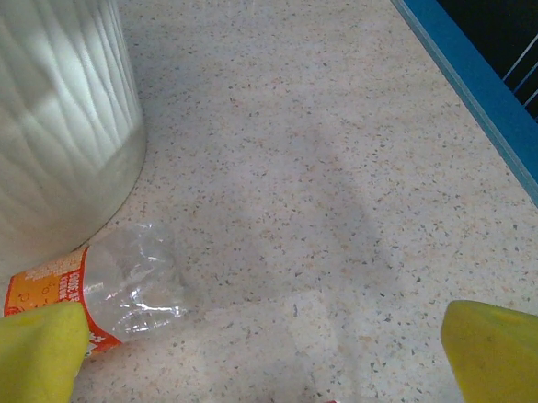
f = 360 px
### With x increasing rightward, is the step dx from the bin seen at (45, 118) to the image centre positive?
yes

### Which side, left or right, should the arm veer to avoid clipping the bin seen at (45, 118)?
right

